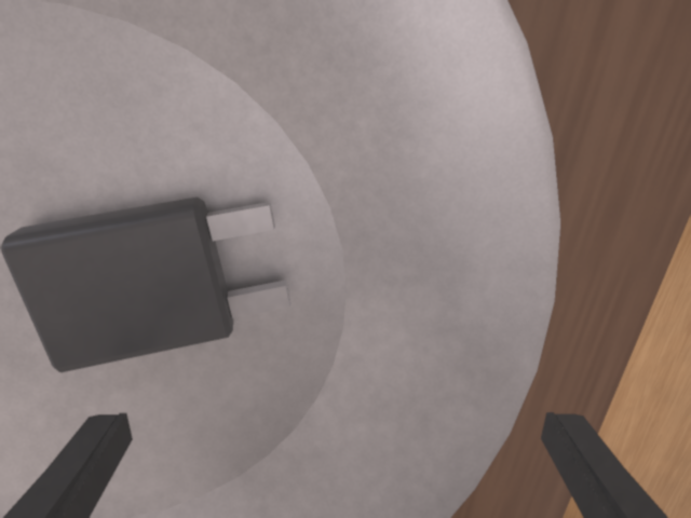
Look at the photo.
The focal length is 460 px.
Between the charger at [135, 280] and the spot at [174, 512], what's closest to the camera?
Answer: Should be the charger at [135, 280].
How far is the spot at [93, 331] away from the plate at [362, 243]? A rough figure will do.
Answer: I get 7 centimeters.
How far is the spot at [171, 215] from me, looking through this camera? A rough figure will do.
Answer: The spot at [171, 215] sits about 10 centimeters away.
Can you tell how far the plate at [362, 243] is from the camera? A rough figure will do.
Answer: Depth: 13 centimeters.
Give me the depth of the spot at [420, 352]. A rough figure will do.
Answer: Its depth is about 14 centimeters.
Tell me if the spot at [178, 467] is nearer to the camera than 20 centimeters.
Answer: yes
